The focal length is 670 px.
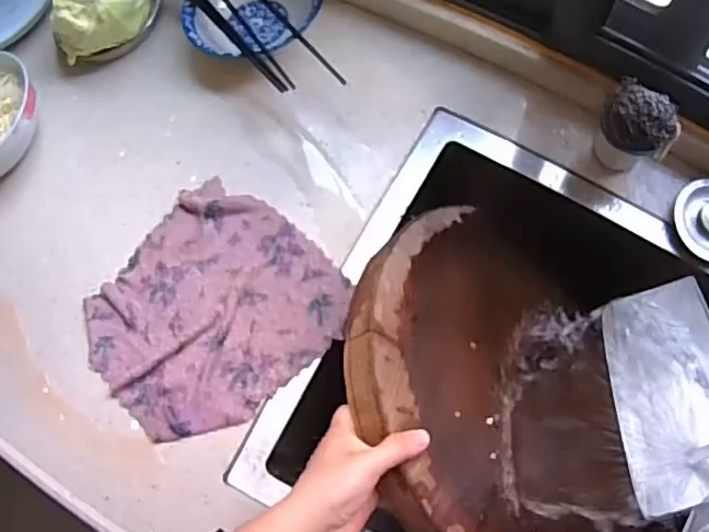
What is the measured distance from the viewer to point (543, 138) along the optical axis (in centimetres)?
64.6

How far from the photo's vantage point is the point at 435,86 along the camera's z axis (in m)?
0.657

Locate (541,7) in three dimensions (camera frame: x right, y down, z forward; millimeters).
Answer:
(169, -247, 587)

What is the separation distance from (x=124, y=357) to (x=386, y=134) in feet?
1.075

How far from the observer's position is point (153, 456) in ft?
1.871

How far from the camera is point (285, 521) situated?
1.388 ft

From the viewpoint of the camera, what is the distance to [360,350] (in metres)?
0.506

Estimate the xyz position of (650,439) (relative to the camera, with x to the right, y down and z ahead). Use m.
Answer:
(0.212, 0.124, 0.440)

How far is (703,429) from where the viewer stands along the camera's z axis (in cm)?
42.5

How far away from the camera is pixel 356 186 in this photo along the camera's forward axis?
64.8 centimetres

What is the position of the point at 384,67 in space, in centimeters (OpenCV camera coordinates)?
(2.6, -20.2, 66.3)

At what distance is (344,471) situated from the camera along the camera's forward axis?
0.440 metres

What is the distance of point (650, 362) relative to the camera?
47.4cm
